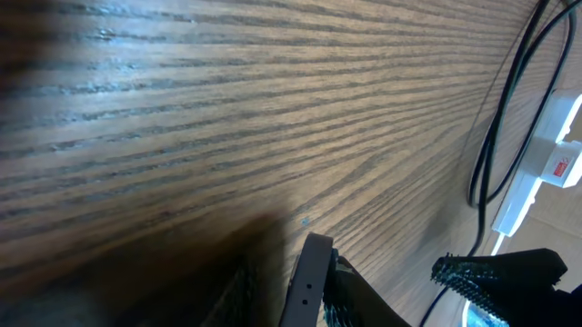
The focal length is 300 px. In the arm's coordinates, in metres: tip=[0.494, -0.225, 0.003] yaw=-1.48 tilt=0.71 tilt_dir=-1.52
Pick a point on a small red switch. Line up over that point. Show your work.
Small red switch: pixel (560, 167)
Where the gripper would land: (288, 268)
Offset right in the image ≈ 0.403 m
Offset up in the image ≈ -0.089 m, ignoring height (the point only appears above the landing spot because of the viewpoint)
Image right, in the arm's axes = (cos(yaw), sin(yaw)) = (cos(-1.48), sin(-1.48)) = (0.091, -0.996)
Image up, in the arm's axes = (-sin(yaw), cos(yaw)) = (0.996, 0.091)
Move = offset right · image right + offset up · image up = 0.403 · (0.091, -0.996) + (-0.089) · (0.996, 0.091) = (-0.052, -0.409) m
Goal = tip + move = (0.494, -0.225) + (-0.052, -0.409) = (0.442, -0.634) m
Length of the move = √((-0.052)² + (-0.409)²) = 0.412 m
Lined up before moving (within 0.02 m)? 0.412 ≥ 0.02, so no
